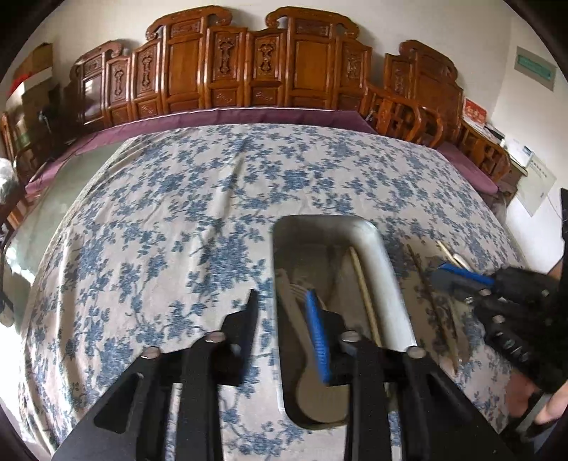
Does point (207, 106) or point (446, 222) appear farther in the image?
point (207, 106)

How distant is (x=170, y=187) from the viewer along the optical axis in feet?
1.13

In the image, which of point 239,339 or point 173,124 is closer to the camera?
point 239,339

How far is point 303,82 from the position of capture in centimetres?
95.9

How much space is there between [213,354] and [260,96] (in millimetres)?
1254

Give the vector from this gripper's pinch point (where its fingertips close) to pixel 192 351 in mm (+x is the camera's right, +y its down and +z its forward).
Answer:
(-33, 6, -62)

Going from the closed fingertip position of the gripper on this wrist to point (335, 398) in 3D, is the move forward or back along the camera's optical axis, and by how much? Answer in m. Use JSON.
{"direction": "forward", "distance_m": 0.020}

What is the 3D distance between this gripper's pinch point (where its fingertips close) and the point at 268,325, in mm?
100

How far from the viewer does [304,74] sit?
930 mm

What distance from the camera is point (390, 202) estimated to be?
36.4 centimetres

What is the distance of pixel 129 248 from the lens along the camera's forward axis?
25.6 cm

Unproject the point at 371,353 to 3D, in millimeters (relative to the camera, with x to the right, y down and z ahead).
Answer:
(31, 40, 67)

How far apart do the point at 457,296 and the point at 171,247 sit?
1.030 ft

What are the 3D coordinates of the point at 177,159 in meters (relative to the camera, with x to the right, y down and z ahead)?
(-0.230, -0.179, 0.410)

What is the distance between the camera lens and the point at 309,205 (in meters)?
0.34

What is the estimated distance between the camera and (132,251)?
254mm

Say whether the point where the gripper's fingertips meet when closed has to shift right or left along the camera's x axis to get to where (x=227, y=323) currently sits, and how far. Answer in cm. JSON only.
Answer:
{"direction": "left", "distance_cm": 2.5}

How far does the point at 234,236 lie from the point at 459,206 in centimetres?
51.1

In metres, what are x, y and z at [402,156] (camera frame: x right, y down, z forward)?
(0.331, -0.236, 0.510)

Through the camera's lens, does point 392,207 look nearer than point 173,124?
Yes

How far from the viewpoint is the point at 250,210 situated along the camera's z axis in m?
0.32

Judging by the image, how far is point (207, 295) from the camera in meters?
0.23

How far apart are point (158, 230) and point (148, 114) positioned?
1.18 m

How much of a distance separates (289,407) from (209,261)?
0.19 metres

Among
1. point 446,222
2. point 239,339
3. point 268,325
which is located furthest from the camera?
point 446,222

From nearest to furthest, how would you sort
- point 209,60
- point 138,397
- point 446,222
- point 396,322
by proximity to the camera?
point 138,397
point 396,322
point 446,222
point 209,60

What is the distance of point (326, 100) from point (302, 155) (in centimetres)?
87.3
